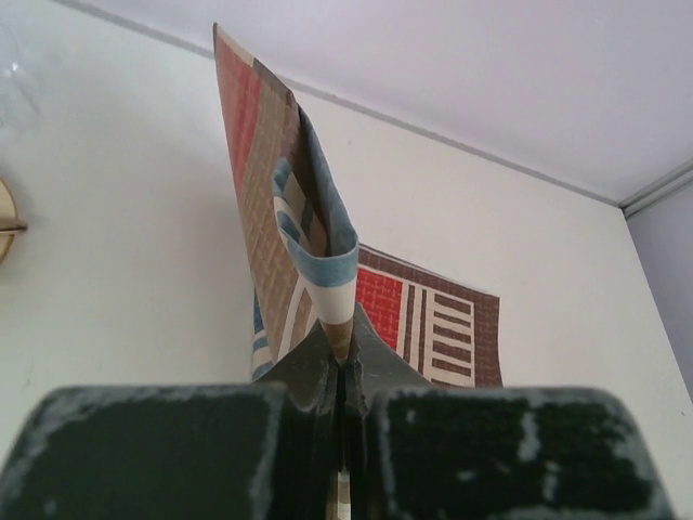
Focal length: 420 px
What's the distance from my viewpoint to the point at 479,130 (mm)?
Answer: 711mm.
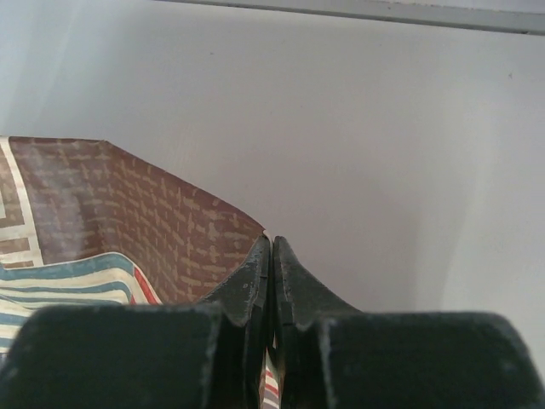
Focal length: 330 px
What's the distance from my viewpoint to the point at 53,163 (mm)?
Answer: 219mm.
